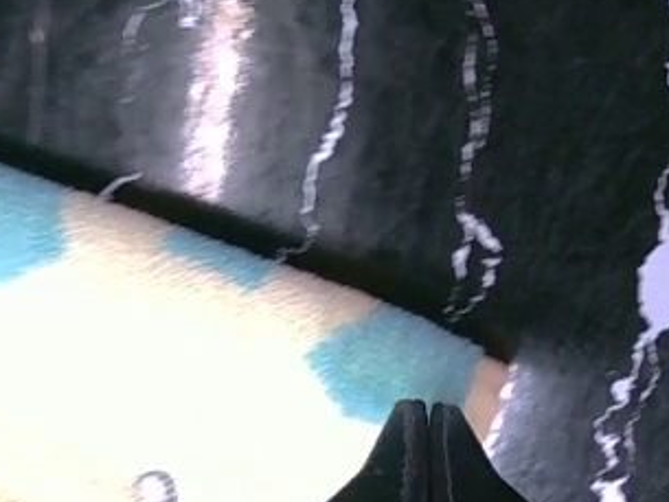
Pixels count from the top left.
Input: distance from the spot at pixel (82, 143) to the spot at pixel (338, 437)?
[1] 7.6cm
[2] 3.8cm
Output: [1]
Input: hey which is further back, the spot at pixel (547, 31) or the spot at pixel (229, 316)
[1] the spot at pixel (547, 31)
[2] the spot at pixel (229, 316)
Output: [2]
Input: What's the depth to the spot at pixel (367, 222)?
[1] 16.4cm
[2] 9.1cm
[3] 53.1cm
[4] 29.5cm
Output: [1]
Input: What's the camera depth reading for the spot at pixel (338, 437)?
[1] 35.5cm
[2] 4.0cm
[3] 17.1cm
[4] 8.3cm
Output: [3]
